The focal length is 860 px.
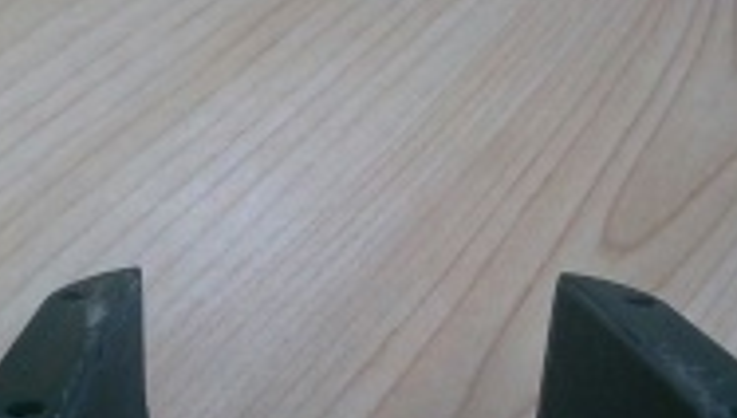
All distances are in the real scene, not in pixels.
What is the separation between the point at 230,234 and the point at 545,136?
0.062 metres

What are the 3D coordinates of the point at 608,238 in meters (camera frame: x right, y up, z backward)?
(0.040, -0.005, -0.150)

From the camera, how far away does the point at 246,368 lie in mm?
124

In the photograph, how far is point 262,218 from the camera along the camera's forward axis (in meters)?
0.142

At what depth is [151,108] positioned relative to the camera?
154 mm

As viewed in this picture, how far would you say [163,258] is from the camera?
134mm

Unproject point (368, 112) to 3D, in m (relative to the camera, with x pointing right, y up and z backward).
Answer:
(-0.001, 0.017, -0.160)

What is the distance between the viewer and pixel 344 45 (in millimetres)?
171

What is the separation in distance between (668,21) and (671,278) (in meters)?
0.066

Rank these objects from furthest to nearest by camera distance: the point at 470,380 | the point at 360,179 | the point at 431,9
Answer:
the point at 431,9
the point at 360,179
the point at 470,380

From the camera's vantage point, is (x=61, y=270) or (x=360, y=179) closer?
(x=61, y=270)

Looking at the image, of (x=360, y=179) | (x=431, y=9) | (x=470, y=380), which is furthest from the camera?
(x=431, y=9)

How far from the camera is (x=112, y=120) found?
0.151 metres

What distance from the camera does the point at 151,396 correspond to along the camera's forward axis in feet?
0.390

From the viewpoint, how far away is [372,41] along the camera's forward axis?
0.173 m

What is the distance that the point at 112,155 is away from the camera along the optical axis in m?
0.146

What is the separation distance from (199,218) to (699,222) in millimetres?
86

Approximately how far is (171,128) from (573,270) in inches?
2.86

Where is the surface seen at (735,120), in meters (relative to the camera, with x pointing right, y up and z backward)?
(0.068, 0.016, -0.173)

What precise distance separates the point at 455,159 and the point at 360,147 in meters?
0.017

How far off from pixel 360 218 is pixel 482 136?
0.100 feet

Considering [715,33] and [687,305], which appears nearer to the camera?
[687,305]

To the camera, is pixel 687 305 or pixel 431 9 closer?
pixel 687 305
